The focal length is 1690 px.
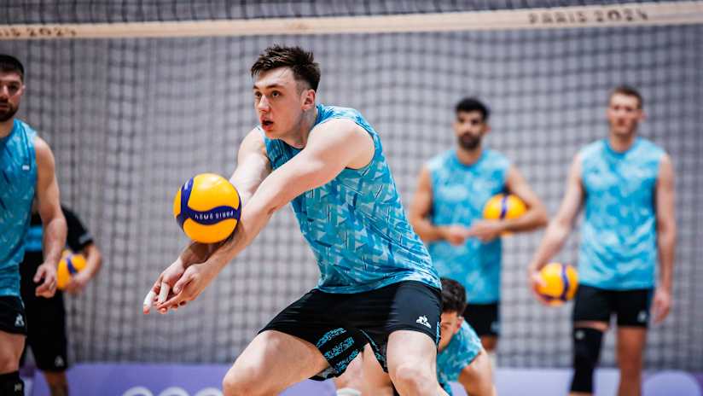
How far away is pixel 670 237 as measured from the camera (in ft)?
40.7

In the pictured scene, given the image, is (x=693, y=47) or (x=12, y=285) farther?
(x=693, y=47)

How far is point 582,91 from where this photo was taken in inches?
739

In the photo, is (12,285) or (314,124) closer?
(314,124)

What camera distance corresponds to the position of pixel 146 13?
11234 mm

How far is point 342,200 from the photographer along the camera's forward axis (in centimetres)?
758

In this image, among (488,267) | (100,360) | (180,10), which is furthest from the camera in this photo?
(100,360)

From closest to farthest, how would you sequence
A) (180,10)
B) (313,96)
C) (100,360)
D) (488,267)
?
(313,96) < (180,10) < (488,267) < (100,360)

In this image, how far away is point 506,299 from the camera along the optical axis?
18.6 m

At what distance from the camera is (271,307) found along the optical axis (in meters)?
18.5

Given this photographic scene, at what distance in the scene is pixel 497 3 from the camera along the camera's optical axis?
11.2 m

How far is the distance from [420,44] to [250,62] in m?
1.95

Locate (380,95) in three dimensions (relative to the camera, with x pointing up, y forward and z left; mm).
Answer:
(1151, 18953, -330)

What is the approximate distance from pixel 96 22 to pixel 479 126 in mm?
3701

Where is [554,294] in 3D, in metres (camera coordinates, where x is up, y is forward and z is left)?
(-0.72, 12.67, -1.52)

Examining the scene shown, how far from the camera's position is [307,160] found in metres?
6.71

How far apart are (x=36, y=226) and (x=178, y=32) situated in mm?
3010

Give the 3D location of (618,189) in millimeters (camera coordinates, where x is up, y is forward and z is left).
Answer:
(67, 12625, -1995)

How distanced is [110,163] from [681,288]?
6.29 m

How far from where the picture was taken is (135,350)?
715 inches

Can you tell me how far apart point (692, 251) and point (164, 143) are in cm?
582

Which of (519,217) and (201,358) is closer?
(519,217)

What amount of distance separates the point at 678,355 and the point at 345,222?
11.0m
